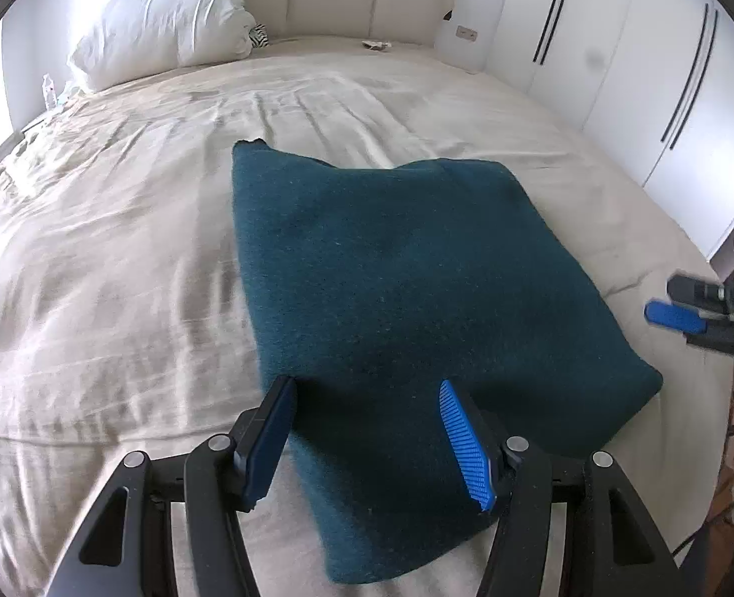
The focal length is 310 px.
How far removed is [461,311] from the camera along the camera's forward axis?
0.571 ft

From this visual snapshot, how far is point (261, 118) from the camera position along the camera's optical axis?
429 mm

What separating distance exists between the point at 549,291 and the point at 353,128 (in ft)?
1.249

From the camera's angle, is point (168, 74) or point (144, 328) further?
point (168, 74)

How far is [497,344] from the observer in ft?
0.549

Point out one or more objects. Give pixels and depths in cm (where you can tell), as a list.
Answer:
- beige bed sheet [126, 230]: 23.3 cm
- padded headboard [326, 5]
- white pillow [161, 25]
- dark teal cloth [402, 280]

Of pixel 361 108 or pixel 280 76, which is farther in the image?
pixel 280 76

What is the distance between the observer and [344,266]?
173 mm

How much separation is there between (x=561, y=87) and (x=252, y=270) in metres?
2.236

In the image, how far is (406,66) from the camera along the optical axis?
3.021ft

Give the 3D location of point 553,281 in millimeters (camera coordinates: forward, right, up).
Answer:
(199, 138, 13)

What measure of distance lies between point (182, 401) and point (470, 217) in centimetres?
22.9

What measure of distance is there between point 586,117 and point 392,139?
1.800 m

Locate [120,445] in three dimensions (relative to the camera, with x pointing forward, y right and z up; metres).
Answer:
(0.119, -0.142, -0.084)

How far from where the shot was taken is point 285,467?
5.41 inches

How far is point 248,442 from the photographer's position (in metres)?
0.074

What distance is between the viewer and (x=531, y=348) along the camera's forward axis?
0.168 metres

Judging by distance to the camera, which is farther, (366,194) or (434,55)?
(434,55)
